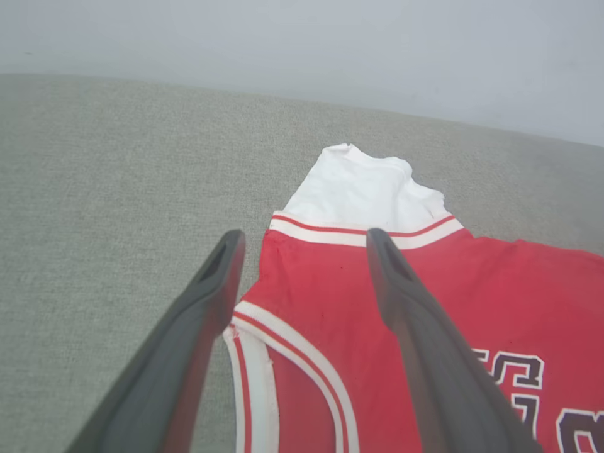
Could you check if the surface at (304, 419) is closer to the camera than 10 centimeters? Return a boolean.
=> False
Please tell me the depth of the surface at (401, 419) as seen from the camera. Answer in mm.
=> 186 millimeters.
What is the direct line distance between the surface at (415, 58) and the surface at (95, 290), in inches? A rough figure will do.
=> 22 inches.
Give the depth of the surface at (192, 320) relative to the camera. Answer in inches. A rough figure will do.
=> 3 inches.
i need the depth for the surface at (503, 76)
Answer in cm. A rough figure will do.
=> 54 centimeters.
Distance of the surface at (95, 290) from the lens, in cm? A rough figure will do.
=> 20 centimeters.
